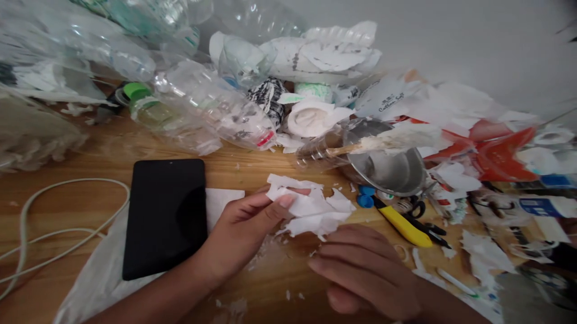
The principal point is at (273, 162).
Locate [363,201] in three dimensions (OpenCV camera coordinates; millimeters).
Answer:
(172, 100, 274)

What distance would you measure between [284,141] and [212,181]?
0.454 ft

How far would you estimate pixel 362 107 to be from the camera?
317 mm

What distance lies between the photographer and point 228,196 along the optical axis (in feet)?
0.658

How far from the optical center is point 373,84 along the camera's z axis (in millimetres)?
299

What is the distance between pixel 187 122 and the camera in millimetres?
160

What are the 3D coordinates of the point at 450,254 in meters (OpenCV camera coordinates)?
(0.372, 0.260, 0.300)

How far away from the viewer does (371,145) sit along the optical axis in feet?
0.549

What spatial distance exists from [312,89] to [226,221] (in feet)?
0.856

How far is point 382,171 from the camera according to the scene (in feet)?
1.034

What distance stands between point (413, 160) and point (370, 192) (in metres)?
0.124

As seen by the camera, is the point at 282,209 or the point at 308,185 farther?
the point at 308,185

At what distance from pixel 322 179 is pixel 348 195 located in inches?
2.62

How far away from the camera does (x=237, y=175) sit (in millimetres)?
221

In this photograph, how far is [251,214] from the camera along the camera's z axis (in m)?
0.154

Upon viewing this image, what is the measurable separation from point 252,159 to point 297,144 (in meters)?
0.084

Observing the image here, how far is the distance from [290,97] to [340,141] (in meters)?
0.117

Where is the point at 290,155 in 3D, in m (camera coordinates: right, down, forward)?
(0.031, -0.014, 0.260)

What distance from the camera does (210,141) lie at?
185mm
